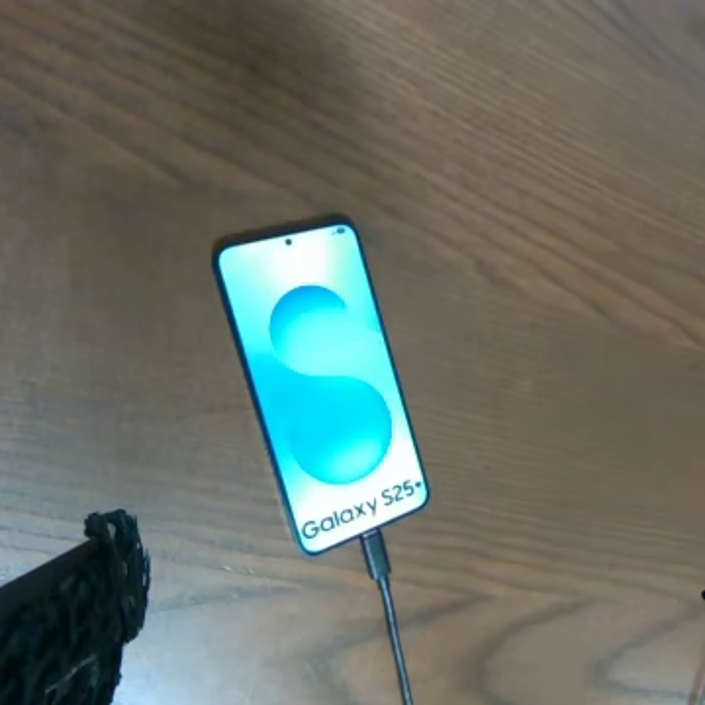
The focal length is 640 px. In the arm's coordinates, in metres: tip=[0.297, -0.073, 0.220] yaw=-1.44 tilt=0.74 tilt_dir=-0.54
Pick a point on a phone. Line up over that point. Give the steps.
Phone: pixel (290, 267)
Spot straight below the gripper: (185, 467)
Error right in the image ~ 0.042 m
Error up in the image ~ 0.096 m
Image right, in the arm's axes = (cos(yaw), sin(yaw)) = (cos(-1.44), sin(-1.44)) = (0.130, -0.991)
Image up, in the arm's axes = (-sin(yaw), cos(yaw)) = (0.991, 0.130)
Move = error right * image right + error up * image up = 0.042 * (0.130, -0.991) + 0.096 * (0.991, 0.130) = (0.101, -0.029) m
Goal = tip + move = (0.297, -0.073) + (0.101, -0.029) = (0.398, -0.102) m
Distance to move = sqrt(0.101**2 + (-0.029)**2) = 0.105 m
Lined up before the move (within 0.02 m)? 0.105 >= 0.02, so no
